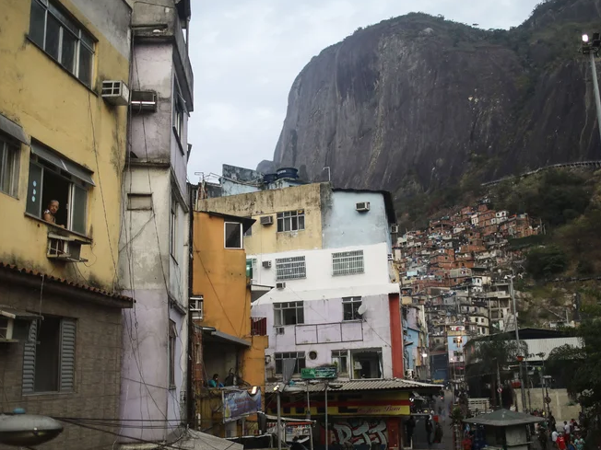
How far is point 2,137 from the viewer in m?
8.45

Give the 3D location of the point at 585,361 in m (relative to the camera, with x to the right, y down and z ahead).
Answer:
(6.29, 3.01, 14.78)

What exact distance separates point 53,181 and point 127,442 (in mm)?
4373

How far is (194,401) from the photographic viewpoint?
49.8 feet

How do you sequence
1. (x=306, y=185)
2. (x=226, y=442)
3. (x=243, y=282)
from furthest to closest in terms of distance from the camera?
(x=306, y=185)
(x=243, y=282)
(x=226, y=442)

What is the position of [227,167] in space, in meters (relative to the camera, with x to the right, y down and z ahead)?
(-4.69, -3.66, 43.34)

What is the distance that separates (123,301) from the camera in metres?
10.7

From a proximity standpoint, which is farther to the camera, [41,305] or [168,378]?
[168,378]

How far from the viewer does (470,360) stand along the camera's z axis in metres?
59.7

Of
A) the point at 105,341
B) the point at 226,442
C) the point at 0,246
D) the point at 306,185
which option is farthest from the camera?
the point at 306,185

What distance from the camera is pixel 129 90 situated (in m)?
12.1

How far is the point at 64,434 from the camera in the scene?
9.08 metres

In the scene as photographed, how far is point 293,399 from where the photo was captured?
30488 millimetres

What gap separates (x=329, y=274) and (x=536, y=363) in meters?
26.7

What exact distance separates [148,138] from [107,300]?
11.7ft

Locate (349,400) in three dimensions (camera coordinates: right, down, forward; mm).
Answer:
(2162, 7717, 29541)

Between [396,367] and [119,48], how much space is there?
71.0 feet

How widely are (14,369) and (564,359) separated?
581 inches

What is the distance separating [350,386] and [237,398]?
40.5ft

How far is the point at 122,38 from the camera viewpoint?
1212 centimetres

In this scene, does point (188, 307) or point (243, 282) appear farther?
point (243, 282)

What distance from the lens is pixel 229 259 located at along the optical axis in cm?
2292

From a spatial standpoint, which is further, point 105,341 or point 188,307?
point 188,307
